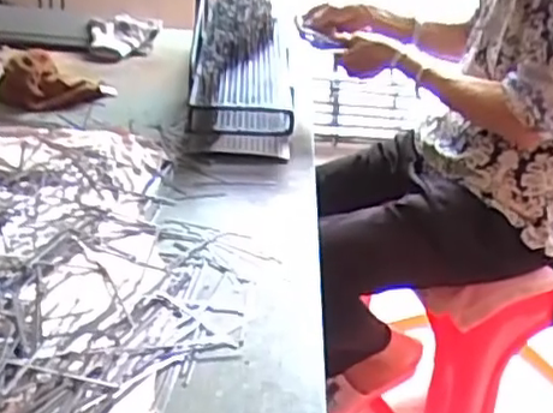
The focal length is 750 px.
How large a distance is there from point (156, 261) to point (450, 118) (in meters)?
0.56

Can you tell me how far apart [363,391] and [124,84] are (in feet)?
2.38

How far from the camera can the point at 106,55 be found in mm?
1550

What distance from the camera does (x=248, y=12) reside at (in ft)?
4.71

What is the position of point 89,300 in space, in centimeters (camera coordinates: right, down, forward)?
(-19.1, 9.6, 75.7)

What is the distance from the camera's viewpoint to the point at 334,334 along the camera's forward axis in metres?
1.13

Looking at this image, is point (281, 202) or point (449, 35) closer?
point (281, 202)

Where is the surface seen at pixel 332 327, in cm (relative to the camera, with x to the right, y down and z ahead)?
(8.3, 17.9, 111.6)

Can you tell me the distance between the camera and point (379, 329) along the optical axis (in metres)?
1.21

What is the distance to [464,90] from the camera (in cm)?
106.6

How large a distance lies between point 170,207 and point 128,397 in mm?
361

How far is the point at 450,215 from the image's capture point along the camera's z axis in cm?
102.8

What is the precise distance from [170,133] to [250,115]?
0.504ft

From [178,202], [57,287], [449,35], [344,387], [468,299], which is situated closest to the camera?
[57,287]

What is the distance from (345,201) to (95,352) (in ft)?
2.49

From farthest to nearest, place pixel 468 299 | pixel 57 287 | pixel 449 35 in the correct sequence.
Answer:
1. pixel 449 35
2. pixel 468 299
3. pixel 57 287

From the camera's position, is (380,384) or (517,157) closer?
(517,157)

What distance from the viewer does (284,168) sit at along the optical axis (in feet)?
3.56

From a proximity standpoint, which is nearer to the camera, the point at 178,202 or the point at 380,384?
the point at 178,202

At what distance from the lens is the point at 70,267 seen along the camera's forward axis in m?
0.81

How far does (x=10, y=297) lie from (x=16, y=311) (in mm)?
27

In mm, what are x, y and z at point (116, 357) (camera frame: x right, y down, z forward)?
(-146, 137, 677)

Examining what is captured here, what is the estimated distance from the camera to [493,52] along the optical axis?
1.09m
